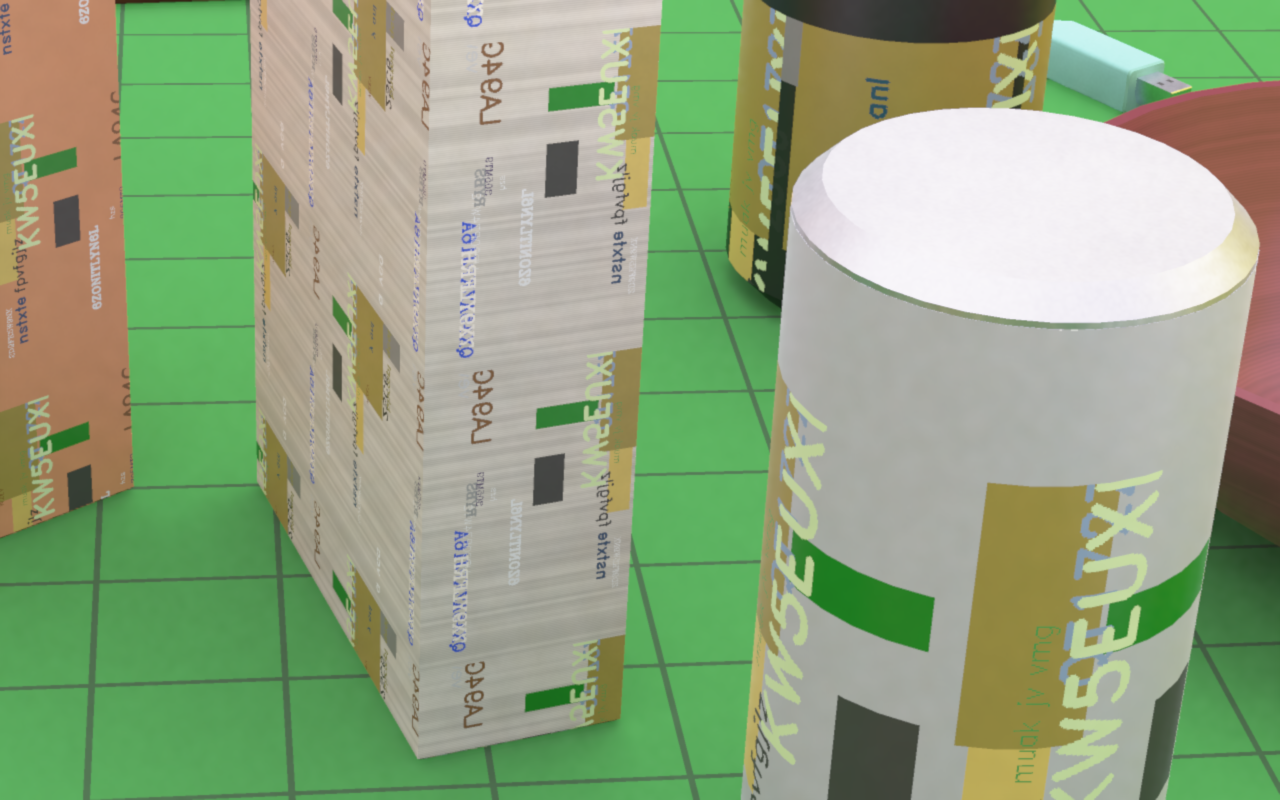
Depth reading at the plug @ (x=1108, y=69)? Answer: about 749 mm
Farther one, the point at (x=665, y=119) or the point at (x=854, y=519)? Answer: the point at (x=665, y=119)
I need the depth offset of the point at (x=207, y=179) relative to the point at (x=1022, y=286), please. Answer: about 303 mm
Tell me how far into the scene the point at (x=381, y=206) sits, measured from the camera. Answer: about 460 mm
